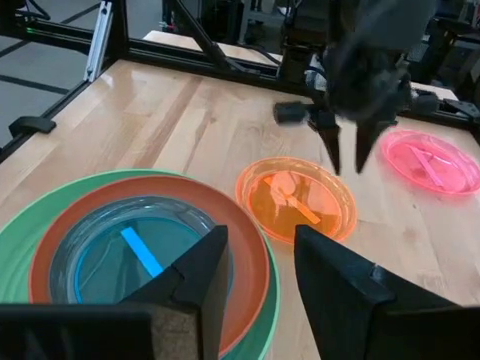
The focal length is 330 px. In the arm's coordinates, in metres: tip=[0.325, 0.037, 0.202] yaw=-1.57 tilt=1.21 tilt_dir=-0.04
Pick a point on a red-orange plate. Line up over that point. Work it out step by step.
Red-orange plate: at (183, 189)
Spot straight below the gripper: below the picture
Error right in the picture ~ -0.042 m
Error up in the picture ~ 0.183 m
Picture right, in the arm's axes = (cos(yaw), sin(yaw)) = (cos(-1.57), sin(-1.57)) = (0.001, -1.000)
Picture up, in the arm's axes = (-sin(yaw), cos(yaw)) = (1.000, 0.001)
Move = error right * picture right + error up * picture up = -0.042 * (0.001, -1.000) + 0.183 * (1.000, 0.001) = (0.183, 0.042) m
New position = tip + move = (0.325, 0.037) + (0.183, 0.042) = (0.508, 0.079) m
Length of the move = sqrt(0.183**2 + 0.042**2) = 0.188 m
Lined up before the move (within 0.02 m)? 0.188 >= 0.02, so no
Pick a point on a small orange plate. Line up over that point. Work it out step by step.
Small orange plate: at (290, 194)
Spot straight below the gripper: below the picture
Error right in the picture ~ 0.095 m
Error up in the picture ~ 0.246 m
Picture right, in the arm's axes = (cos(yaw), sin(yaw)) = (cos(-1.57), sin(-1.57)) = (0.001, -1.000)
Picture up, in the arm's axes = (-sin(yaw), cos(yaw)) = (1.000, 0.001)
Move = error right * picture right + error up * picture up = 0.095 * (0.001, -1.000) + 0.246 * (1.000, 0.001) = (0.246, -0.095) m
New position = tip + move = (0.325, 0.037) + (0.246, -0.095) = (0.571, -0.058) m
Length of the move = sqrt(0.246**2 + (-0.095)**2) = 0.264 m
Lined up before the move (within 0.02 m)? 0.264 >= 0.02, so no
